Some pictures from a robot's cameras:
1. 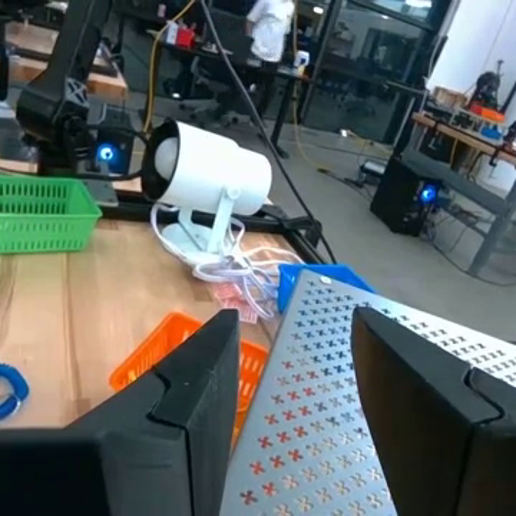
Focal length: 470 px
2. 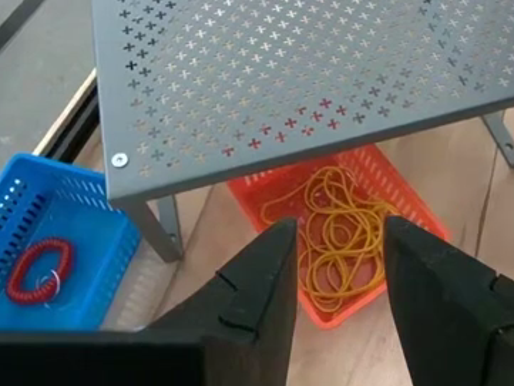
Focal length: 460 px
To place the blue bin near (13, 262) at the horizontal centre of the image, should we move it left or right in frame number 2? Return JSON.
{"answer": "right"}
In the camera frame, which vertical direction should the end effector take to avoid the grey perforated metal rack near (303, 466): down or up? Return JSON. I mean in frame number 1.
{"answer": "up"}
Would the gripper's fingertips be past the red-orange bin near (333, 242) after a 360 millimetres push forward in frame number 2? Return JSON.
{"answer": true}
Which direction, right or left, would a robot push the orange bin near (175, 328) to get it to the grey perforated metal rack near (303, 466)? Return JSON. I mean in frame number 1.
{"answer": "right"}
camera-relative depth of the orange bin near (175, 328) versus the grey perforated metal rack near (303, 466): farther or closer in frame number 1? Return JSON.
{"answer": "farther"}
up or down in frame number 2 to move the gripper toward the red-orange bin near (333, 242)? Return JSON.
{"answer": "down"}
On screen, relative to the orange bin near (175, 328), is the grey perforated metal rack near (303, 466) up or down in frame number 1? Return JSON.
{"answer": "down"}
